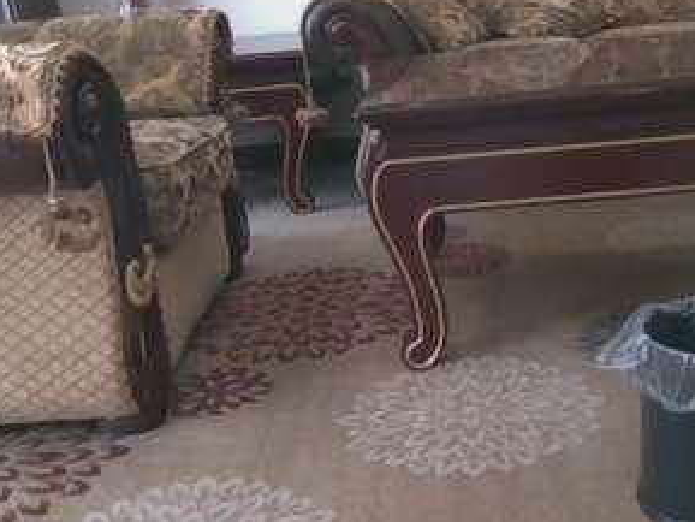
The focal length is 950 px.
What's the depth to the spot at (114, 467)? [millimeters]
1579 mm.
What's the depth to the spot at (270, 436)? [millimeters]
1628 mm.
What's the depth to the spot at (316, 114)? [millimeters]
2899 mm.
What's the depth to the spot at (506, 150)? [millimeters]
1678 mm.
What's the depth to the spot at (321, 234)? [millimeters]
2810 mm.
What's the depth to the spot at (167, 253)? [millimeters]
1850 mm.
